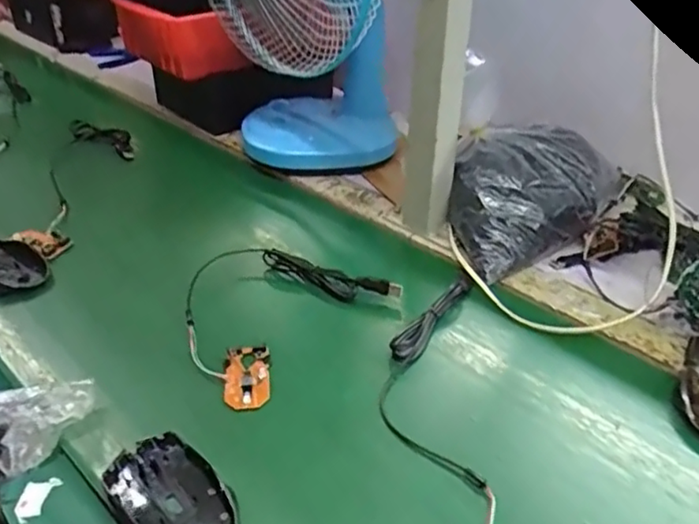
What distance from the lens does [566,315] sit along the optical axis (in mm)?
597

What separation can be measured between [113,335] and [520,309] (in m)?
0.420

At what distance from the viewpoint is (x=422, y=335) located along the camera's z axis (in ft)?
1.840

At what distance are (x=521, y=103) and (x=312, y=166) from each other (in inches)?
14.04

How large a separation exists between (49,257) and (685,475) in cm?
64.5

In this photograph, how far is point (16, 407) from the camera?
0.468 metres

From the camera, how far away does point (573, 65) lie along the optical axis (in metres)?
0.932

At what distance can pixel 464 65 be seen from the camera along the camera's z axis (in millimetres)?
623

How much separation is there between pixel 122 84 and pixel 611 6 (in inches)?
35.22

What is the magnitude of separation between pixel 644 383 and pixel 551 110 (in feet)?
1.821

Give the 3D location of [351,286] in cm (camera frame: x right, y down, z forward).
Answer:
(0.2, 2.4, 61.7)

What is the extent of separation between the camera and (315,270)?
2.139 ft

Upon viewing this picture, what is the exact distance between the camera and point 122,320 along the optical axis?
0.659 m

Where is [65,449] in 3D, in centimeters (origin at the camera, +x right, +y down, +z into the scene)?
(-21.1, 14.0, 46.5)

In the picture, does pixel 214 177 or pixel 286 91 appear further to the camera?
pixel 214 177

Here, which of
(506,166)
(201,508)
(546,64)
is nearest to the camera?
(201,508)

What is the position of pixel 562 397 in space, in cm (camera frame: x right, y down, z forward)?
(17.3, 11.0, 50.7)

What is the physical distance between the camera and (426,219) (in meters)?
0.689

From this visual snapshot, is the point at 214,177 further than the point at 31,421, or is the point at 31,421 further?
the point at 214,177

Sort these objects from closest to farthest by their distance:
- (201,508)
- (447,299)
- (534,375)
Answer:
(201,508)
(534,375)
(447,299)

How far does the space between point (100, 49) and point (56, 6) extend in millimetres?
168

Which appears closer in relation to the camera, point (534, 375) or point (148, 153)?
point (534, 375)

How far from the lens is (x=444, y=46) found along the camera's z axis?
584 millimetres
